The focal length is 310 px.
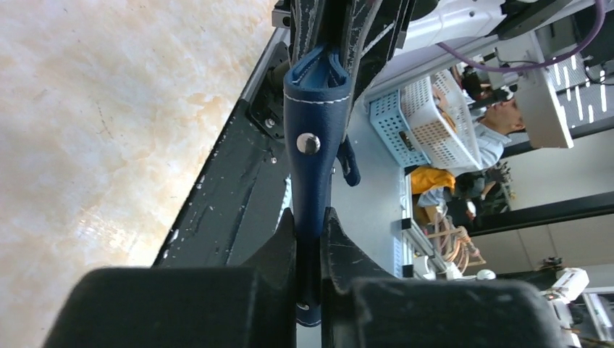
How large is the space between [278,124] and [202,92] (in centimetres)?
12.1

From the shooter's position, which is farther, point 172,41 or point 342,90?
point 172,41

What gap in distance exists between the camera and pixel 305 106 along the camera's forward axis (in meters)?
0.084

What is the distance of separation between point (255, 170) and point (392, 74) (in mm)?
527

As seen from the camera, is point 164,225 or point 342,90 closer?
point 342,90

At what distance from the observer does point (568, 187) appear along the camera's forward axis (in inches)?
159.86

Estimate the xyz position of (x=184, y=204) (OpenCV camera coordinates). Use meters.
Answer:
(-0.125, 0.030, 0.306)

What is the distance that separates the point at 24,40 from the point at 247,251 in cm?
25.9

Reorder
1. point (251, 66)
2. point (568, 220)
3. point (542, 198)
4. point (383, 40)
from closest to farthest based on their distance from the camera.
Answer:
point (383, 40) → point (251, 66) → point (568, 220) → point (542, 198)

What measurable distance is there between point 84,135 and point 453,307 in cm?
29.3

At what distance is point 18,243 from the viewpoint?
19.7 cm

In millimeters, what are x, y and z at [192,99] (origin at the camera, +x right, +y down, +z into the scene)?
(-134, -83, 349)

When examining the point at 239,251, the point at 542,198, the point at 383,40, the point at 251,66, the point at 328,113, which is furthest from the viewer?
the point at 542,198

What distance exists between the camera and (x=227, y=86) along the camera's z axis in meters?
0.402

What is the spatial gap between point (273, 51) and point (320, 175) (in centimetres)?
46.0

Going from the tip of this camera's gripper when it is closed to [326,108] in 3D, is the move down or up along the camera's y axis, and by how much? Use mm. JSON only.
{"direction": "up", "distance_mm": 37}

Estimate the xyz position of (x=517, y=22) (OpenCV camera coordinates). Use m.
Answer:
(0.268, -0.197, 0.404)

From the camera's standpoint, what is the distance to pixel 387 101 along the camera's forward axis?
0.790m

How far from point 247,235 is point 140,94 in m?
0.179

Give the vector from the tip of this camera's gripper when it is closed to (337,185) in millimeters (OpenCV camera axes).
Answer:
(45, 1, 413)

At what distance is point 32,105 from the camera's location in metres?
0.223

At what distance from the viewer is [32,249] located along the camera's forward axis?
0.662 feet

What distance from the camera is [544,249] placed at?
406.9cm

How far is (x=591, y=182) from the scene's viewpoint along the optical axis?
3909 millimetres

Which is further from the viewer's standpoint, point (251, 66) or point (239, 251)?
point (251, 66)

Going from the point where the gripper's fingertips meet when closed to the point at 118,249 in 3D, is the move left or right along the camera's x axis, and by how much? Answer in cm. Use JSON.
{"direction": "left", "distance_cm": 15.2}

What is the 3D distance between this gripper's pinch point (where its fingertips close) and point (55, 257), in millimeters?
189
